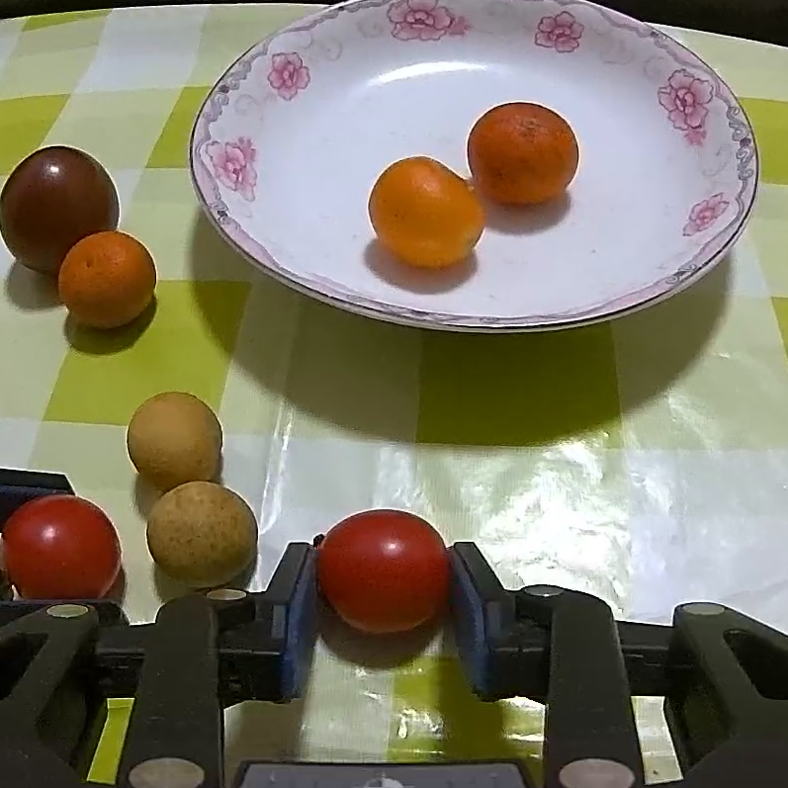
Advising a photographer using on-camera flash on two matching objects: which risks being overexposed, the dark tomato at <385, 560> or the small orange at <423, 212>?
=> the dark tomato
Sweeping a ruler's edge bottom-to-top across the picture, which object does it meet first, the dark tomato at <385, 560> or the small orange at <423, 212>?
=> the dark tomato
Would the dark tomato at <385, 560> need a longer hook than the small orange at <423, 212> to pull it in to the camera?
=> no
